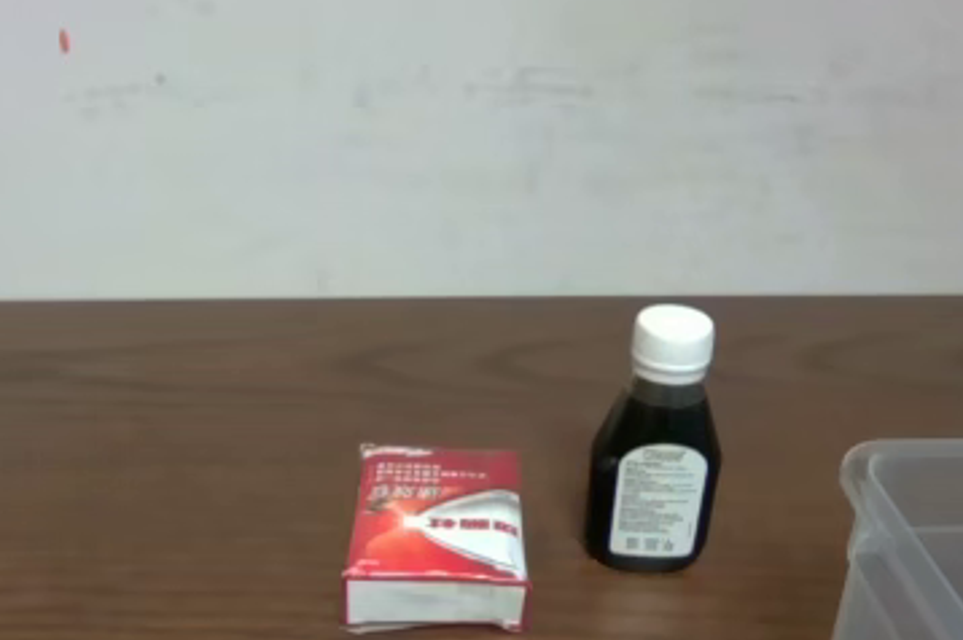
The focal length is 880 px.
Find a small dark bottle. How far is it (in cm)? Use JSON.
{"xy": [655, 447], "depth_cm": 34.1}
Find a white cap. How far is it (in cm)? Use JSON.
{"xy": [671, 326], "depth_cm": 32.7}
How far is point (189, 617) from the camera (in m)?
0.342
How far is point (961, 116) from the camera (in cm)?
57.8
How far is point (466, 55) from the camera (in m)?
0.532
